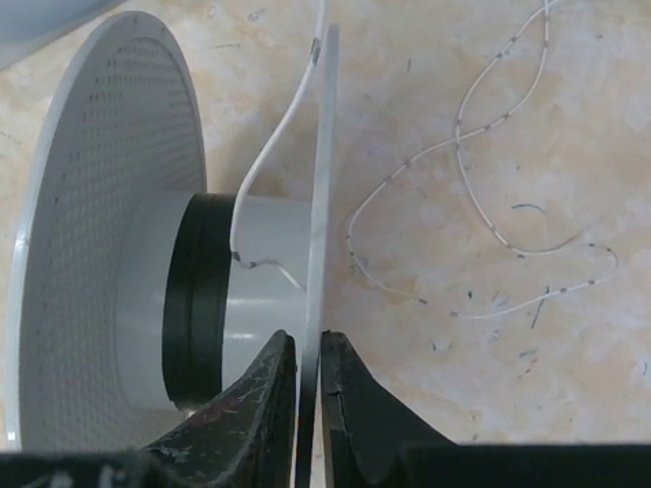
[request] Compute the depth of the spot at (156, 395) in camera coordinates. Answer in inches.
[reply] 7.7
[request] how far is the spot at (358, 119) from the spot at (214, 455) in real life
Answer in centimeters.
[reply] 28.0
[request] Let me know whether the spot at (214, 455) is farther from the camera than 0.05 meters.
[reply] yes
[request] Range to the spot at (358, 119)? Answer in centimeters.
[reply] 33.4
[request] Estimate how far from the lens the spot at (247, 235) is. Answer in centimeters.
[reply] 19.2
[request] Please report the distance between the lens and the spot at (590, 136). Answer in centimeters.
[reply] 33.3
